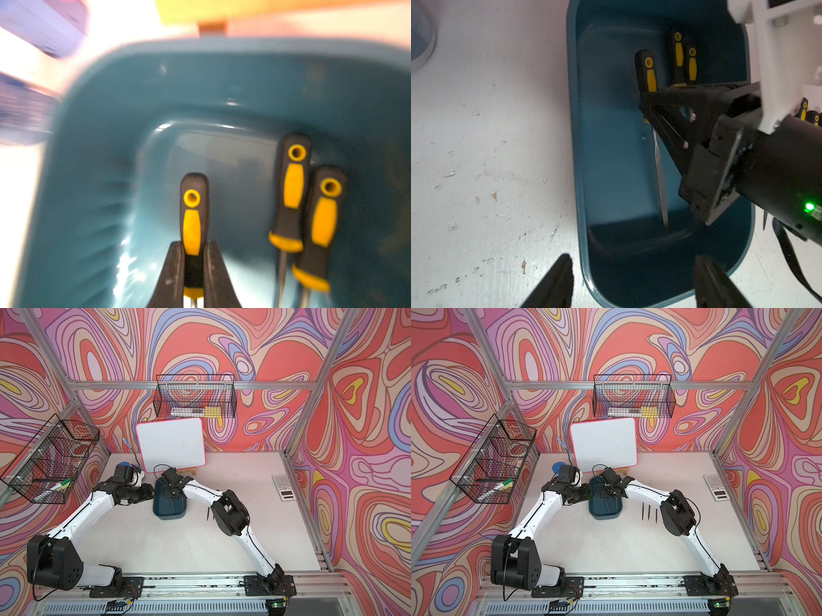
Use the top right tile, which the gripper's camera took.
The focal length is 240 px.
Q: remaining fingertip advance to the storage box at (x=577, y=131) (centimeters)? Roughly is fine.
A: 8 cm ahead.
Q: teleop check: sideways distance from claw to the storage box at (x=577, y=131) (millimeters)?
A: 36 mm to the left to line up with the storage box at (x=577, y=131).
